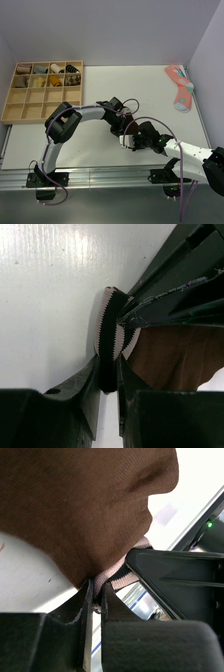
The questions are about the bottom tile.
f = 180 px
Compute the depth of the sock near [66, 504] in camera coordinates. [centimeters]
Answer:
8.8 cm
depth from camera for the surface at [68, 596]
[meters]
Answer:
0.147 m
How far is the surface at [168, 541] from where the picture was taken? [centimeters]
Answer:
27.3 cm
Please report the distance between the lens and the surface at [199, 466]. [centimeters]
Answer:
18.3 cm
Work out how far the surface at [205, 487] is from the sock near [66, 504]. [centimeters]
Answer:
22.2 cm
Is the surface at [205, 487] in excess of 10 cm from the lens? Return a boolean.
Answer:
True
